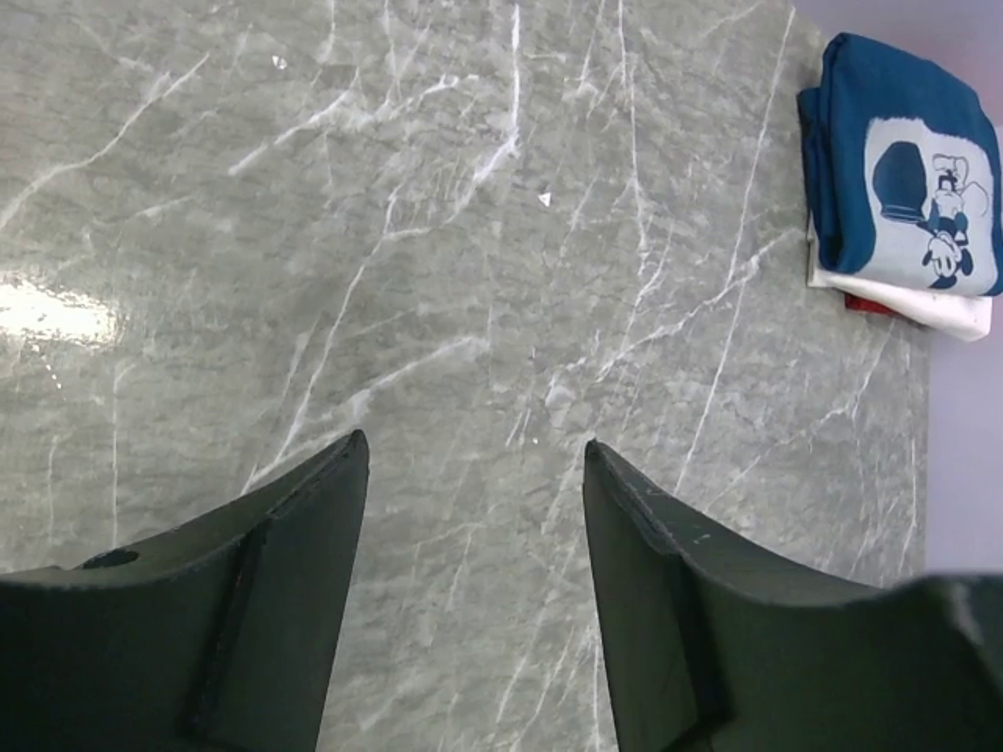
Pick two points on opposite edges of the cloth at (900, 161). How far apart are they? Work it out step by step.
Real span ≈ 22.0 cm
Opposite edges: (895, 49), (907, 287)
Span in the image = √((907 − 895)² + (287 − 49)²) = 238 px
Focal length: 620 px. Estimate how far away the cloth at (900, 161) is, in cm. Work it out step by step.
Distance = focal length × real span ÷ span in the image = 620 × 22.0 ÷ 238 = 57.3 cm
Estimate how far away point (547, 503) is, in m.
0.397
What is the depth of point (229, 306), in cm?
29.3
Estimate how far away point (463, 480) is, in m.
0.363
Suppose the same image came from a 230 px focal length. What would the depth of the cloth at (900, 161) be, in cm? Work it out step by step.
Distance = focal length × real span ÷ span in the image = 230 × 22.0 ÷ 238 = 21.3 cm
